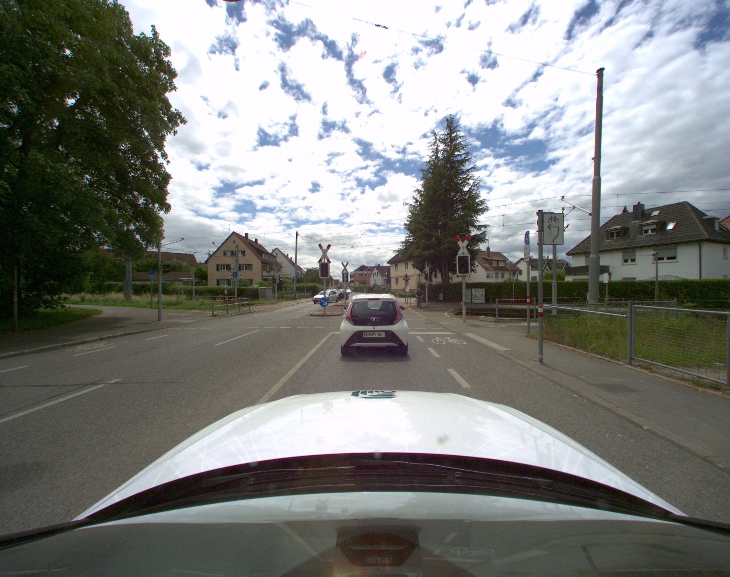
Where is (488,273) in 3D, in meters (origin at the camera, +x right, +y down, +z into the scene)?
(24.63, -2.82, 56.78)

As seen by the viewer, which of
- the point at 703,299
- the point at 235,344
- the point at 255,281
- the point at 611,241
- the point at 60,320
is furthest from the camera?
the point at 255,281

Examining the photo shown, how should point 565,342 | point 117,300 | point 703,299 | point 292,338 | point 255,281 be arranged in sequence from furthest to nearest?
1. point 255,281
2. point 117,300
3. point 703,299
4. point 292,338
5. point 565,342

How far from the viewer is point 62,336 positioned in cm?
926

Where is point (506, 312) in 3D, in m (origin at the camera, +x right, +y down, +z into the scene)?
(10.73, 1.99, 21.50)

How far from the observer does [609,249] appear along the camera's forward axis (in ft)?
105

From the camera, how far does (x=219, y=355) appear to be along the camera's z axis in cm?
664

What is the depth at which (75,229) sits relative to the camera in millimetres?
9648

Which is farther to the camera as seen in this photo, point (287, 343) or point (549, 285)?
point (549, 285)

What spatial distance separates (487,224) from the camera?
26254mm

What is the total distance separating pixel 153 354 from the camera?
691 cm

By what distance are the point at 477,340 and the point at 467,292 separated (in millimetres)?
18754

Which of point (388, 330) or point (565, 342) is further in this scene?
point (565, 342)

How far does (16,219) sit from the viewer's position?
8.40m

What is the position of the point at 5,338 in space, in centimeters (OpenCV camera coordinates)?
(-1179, 164, 882)

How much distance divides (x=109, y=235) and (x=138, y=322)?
504cm

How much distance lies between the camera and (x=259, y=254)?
57045mm

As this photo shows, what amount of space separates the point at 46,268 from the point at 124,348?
36.2 ft

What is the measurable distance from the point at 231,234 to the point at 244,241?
276 centimetres

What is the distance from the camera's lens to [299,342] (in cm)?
788

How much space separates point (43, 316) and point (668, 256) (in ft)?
169

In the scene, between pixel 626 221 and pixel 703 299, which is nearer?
pixel 703 299

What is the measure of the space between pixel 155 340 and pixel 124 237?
783 centimetres
